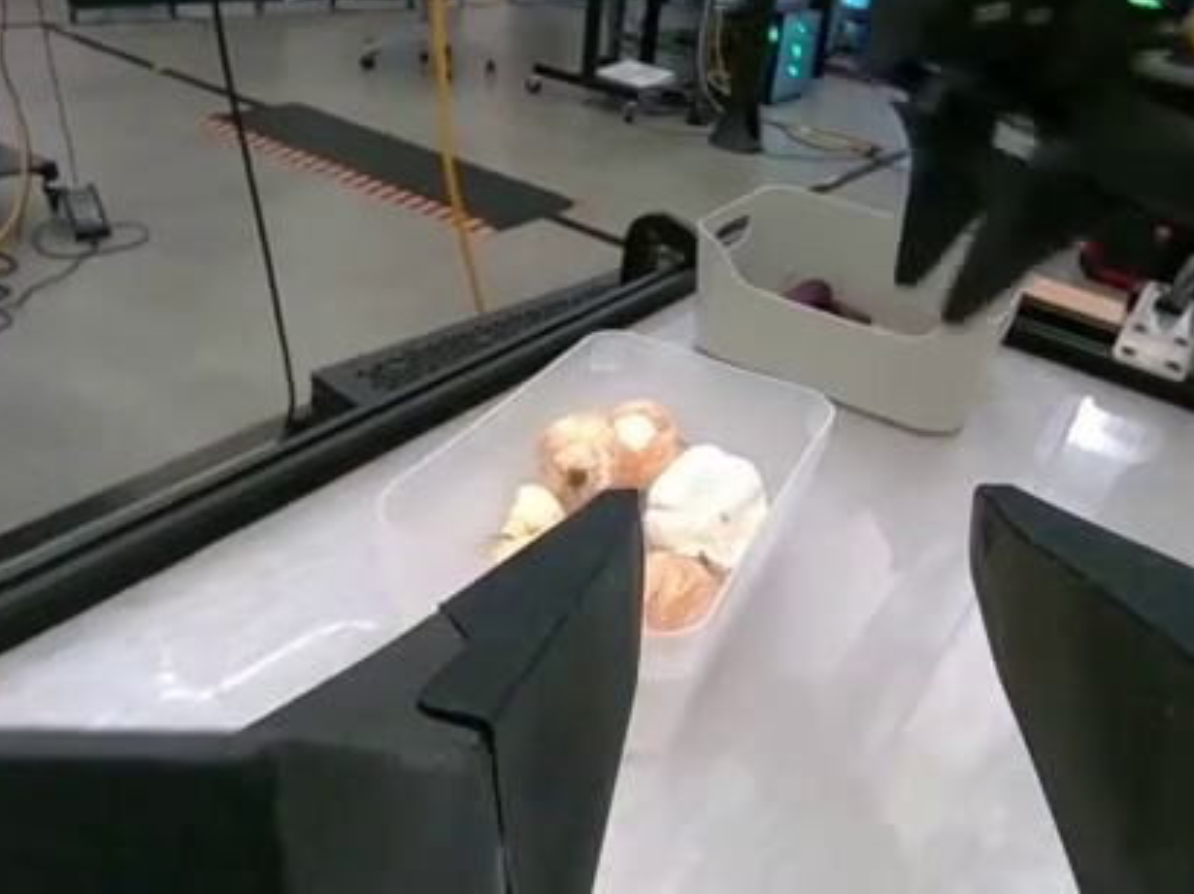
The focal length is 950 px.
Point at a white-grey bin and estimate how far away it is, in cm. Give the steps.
Pixel: (898, 368)
Opposite edges: (701, 247), (990, 356)
Apparent size = √((990 - 701)² + (356 - 247)²) = 309 px
Real size ≈ 18.2 cm
Depth = focal length × real size / apparent size = 950 × 18.2 / 309 = 56.0 cm
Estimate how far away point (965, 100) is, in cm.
36.2
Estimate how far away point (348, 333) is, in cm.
229.6
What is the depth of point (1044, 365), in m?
0.672
